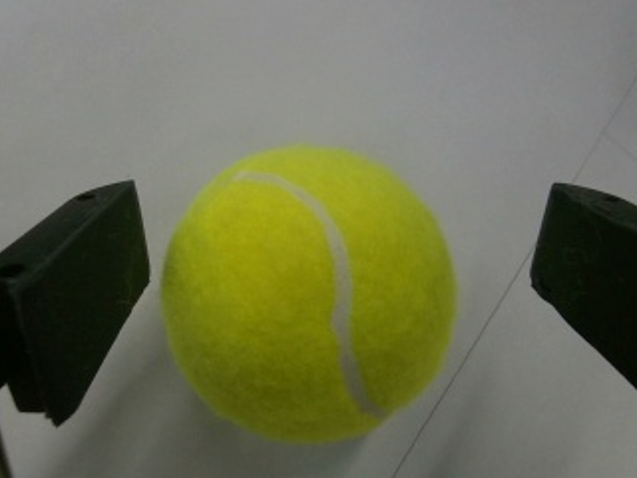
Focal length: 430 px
Is the tennis ball at [311, 287]'s width under 0.1 m?

yes

How far off is the tennis ball at [311, 287] from whoever took this picture? Answer in metres.

0.073

